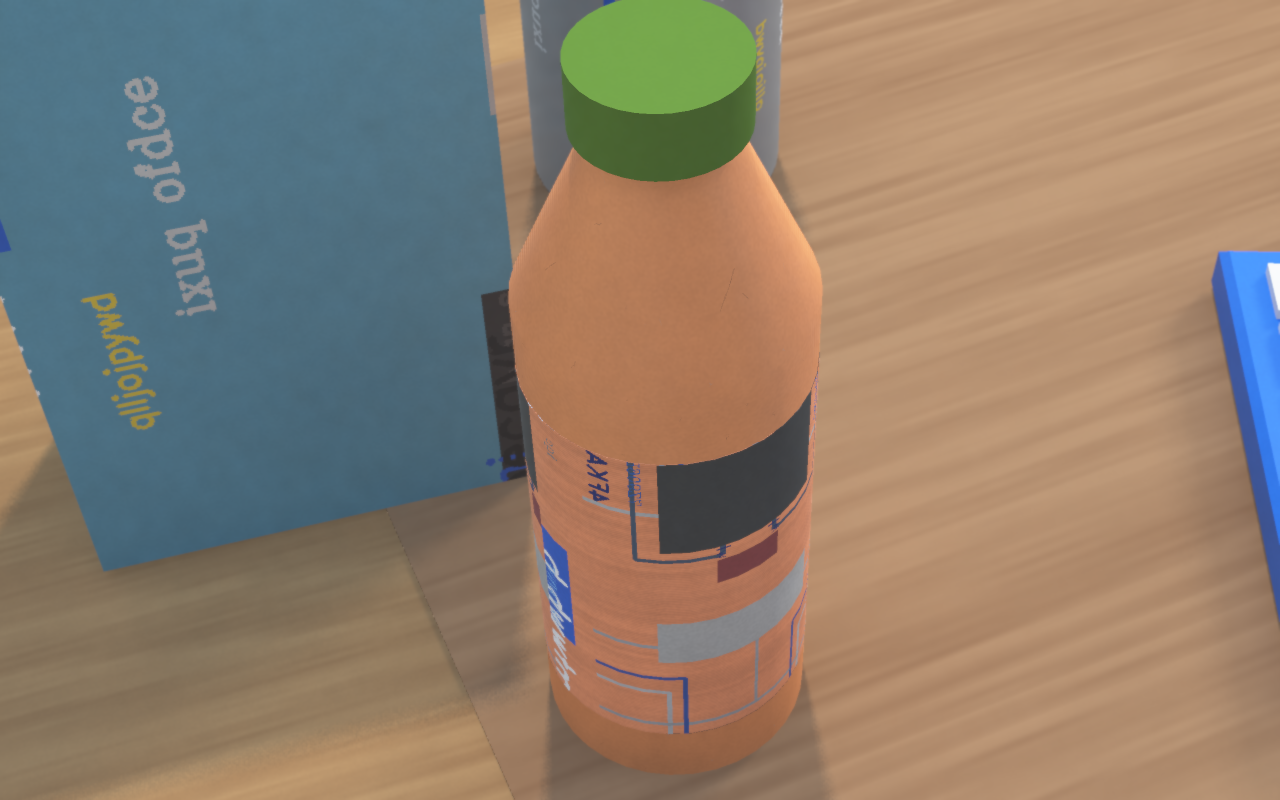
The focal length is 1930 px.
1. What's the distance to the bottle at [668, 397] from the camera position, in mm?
312
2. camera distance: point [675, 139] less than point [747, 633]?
Yes.
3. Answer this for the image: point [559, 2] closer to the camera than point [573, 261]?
No.
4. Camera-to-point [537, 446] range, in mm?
340
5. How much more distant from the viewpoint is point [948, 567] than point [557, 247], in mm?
116
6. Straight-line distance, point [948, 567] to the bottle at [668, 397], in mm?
138
